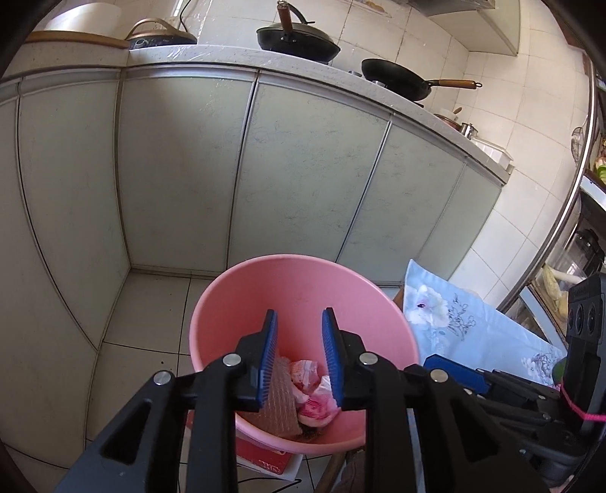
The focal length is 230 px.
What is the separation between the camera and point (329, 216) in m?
0.748

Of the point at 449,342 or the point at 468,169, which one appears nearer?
the point at 449,342

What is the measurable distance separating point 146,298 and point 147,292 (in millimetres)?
30

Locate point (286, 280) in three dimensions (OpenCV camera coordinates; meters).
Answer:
(-0.019, 0.030, 0.301)

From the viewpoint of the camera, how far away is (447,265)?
1062 mm

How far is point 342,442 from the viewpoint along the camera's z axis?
12.7cm

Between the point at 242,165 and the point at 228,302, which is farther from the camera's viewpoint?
the point at 242,165

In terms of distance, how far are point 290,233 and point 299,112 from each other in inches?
15.11

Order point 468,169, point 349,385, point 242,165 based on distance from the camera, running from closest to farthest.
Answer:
point 349,385
point 242,165
point 468,169

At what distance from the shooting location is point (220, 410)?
2.10 inches

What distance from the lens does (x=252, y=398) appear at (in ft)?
0.211

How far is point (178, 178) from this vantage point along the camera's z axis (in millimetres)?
563

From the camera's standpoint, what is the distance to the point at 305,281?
30.7 cm

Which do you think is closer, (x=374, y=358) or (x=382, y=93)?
(x=374, y=358)

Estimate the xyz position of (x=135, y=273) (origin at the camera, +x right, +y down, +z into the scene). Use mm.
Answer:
(-633, 60, 734)

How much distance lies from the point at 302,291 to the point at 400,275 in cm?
84.7

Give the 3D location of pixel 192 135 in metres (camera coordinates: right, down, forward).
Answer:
(-0.280, -0.314, 0.500)

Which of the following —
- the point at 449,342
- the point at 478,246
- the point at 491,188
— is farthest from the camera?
the point at 478,246

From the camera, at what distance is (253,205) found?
0.672 meters

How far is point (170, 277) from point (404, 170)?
2.995 feet

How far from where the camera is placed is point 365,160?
0.642m

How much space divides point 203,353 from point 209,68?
59.9cm

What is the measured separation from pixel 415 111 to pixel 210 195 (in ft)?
2.163
